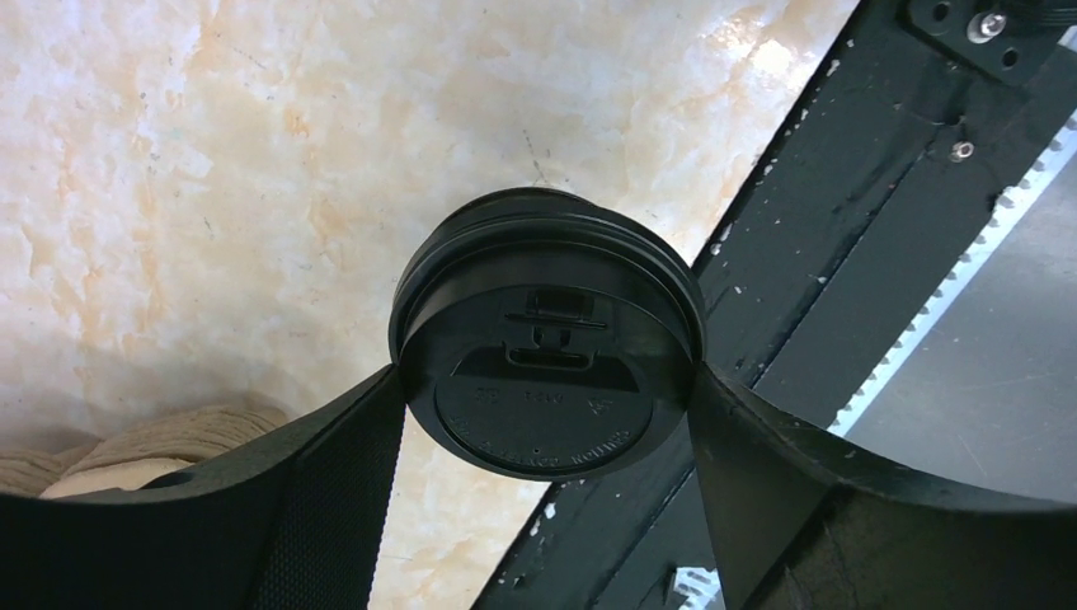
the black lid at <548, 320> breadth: 7.7 centimeters.
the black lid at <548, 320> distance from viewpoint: 12.6 centimeters.
